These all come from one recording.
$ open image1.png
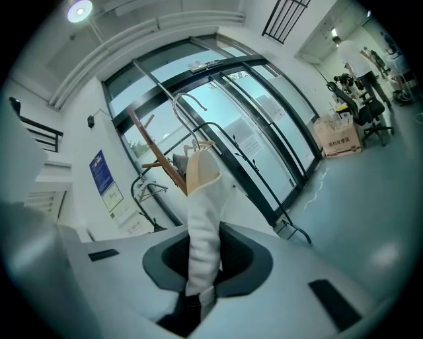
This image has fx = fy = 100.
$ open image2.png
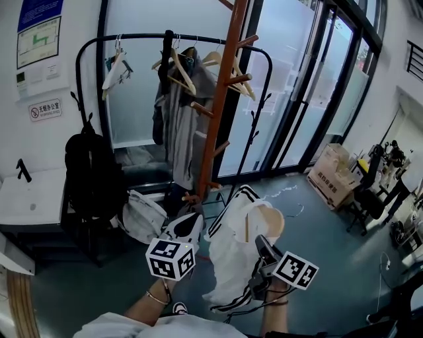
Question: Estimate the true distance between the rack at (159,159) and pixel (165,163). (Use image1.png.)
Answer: ~0.04 m

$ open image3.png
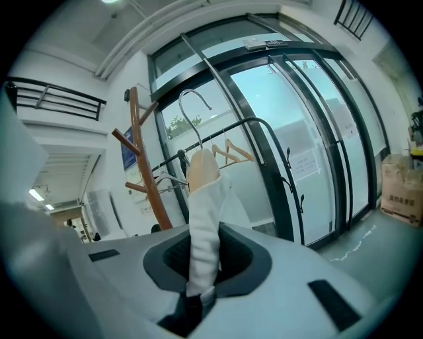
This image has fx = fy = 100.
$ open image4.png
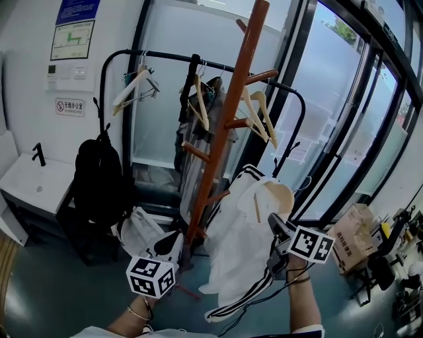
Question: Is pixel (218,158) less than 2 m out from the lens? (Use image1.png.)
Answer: yes

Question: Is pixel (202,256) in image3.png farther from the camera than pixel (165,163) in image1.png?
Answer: no

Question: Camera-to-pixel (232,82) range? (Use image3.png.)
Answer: ~0.90 m

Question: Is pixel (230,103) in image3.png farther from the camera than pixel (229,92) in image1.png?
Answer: no

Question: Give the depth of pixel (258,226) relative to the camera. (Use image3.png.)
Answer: ~0.92 m

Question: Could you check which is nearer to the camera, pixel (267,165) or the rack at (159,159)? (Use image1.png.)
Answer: the rack at (159,159)

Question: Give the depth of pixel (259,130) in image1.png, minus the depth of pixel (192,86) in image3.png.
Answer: 0.24 m

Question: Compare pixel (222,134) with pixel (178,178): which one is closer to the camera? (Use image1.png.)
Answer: pixel (178,178)

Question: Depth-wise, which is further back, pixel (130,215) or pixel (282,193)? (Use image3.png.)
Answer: pixel (130,215)

